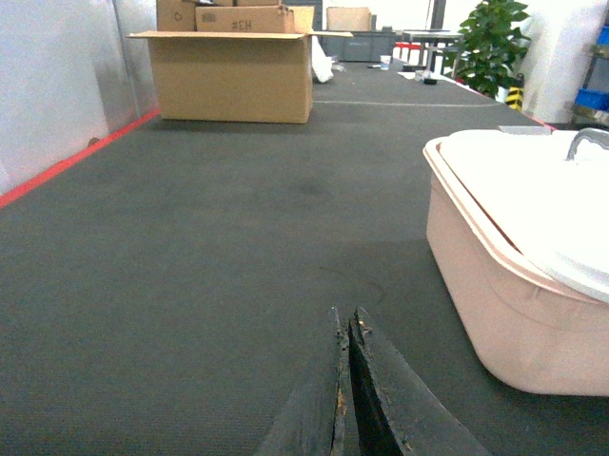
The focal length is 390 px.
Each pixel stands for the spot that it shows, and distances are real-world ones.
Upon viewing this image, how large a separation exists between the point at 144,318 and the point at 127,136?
78.8cm

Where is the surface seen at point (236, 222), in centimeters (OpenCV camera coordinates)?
(-12.1, -2.2, 61.4)

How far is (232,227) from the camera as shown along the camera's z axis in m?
0.601

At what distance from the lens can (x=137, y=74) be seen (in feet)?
4.077

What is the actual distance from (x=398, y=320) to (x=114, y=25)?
1187mm

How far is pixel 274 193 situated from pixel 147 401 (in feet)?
1.489

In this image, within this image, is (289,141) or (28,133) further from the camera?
(289,141)

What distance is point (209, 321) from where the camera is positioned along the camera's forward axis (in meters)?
0.417

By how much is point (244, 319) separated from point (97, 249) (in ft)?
0.891

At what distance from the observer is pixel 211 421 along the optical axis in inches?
12.51

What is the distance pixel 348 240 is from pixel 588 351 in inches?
13.08

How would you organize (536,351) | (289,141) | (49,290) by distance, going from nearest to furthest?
1. (536,351)
2. (49,290)
3. (289,141)

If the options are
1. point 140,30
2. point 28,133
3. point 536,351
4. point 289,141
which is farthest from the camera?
point 140,30

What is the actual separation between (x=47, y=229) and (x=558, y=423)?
0.698 metres

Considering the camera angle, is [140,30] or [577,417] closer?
[577,417]

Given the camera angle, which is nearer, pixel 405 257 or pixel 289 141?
pixel 405 257

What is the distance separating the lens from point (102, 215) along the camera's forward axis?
24.99 inches

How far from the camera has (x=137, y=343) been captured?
38.9 centimetres

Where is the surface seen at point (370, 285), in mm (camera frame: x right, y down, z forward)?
(72, 61, 472)

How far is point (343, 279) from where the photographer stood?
482 mm

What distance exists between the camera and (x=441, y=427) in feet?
0.209

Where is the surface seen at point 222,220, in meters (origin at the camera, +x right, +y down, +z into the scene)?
(-0.145, -0.025, 0.620)

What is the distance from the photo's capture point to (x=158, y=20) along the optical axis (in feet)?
3.584
